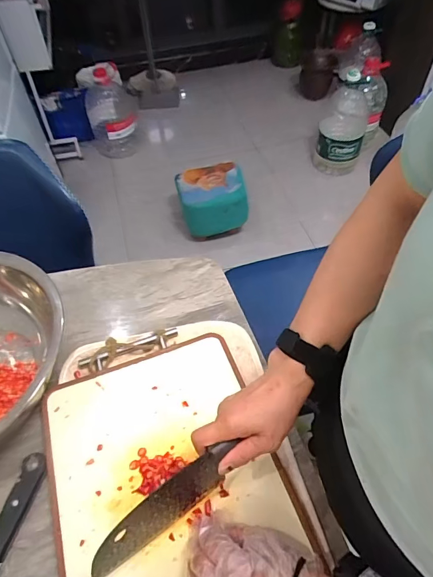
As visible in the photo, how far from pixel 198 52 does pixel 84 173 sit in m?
1.022

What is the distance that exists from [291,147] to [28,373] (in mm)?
1717

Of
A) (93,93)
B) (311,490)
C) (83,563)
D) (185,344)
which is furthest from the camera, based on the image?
(93,93)

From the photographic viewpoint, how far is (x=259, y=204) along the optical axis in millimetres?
1769

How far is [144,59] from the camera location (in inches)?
82.32

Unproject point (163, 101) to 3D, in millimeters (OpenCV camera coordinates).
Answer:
(-288, -1009, 2105)

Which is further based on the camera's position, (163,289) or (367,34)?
(367,34)

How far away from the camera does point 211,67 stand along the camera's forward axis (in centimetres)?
219.5

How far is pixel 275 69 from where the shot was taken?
2276 mm

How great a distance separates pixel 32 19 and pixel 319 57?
1.335 m

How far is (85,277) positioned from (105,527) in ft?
1.264

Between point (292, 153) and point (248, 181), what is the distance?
0.999 feet

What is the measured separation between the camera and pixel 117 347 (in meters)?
0.566

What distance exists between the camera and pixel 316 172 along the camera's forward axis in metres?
1.836

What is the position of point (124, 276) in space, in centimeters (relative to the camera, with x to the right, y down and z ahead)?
(-15.7, -2.0, 66.9)

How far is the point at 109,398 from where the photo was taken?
52.4 cm

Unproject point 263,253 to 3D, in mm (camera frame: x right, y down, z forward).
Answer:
(196, -146, 1624)

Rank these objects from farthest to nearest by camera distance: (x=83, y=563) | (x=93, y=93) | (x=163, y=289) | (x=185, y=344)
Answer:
(x=93, y=93) > (x=163, y=289) > (x=185, y=344) > (x=83, y=563)

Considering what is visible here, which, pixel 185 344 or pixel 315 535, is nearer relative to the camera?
pixel 315 535

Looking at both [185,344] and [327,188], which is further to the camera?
[327,188]

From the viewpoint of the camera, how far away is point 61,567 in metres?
0.415

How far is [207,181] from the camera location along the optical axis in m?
1.496

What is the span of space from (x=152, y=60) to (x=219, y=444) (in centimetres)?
223.7
